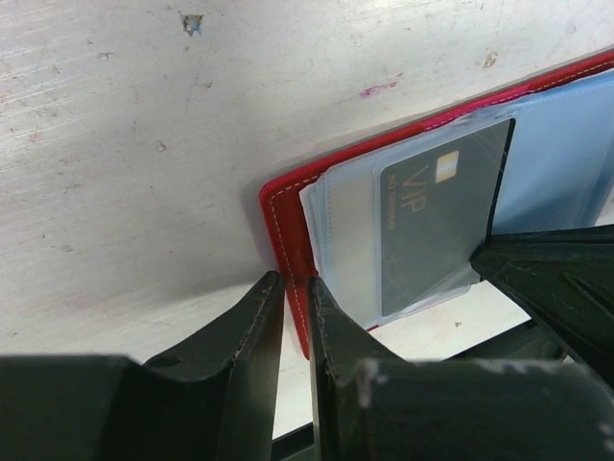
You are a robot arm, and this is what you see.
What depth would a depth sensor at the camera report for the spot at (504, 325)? 270mm.
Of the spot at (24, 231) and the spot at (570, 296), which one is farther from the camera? The spot at (570, 296).
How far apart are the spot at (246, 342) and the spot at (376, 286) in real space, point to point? 100mm.
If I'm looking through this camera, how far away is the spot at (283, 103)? 115mm.
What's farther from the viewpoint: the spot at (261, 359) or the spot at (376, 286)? The spot at (376, 286).
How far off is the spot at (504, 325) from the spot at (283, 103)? 228mm.
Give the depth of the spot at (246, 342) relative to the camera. 84mm.
